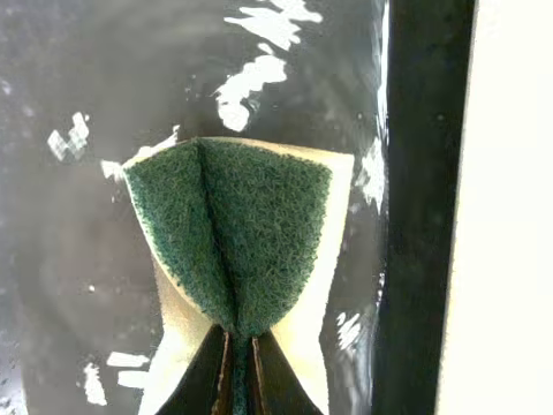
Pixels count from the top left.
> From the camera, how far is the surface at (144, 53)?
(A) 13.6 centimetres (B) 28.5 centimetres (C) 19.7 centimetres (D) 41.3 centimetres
A
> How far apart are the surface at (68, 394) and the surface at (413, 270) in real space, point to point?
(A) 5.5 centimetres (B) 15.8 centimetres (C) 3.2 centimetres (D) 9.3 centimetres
B
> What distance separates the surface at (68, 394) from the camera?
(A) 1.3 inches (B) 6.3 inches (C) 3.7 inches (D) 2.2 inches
B
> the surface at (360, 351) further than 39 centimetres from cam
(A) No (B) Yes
A
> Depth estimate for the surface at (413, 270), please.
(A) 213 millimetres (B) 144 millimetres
B
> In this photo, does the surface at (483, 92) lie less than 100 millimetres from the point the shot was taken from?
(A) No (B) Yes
A
